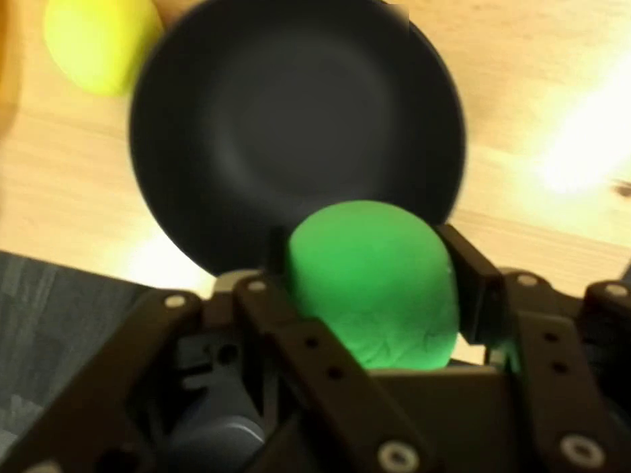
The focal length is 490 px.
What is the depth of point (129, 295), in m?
1.39
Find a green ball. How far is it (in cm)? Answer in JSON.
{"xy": [371, 273], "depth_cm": 13.2}
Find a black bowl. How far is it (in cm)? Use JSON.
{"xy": [296, 113], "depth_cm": 31.0}
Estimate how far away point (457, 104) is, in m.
0.24
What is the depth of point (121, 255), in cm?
38.5
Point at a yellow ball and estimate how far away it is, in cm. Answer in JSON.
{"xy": [102, 32], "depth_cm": 26.2}
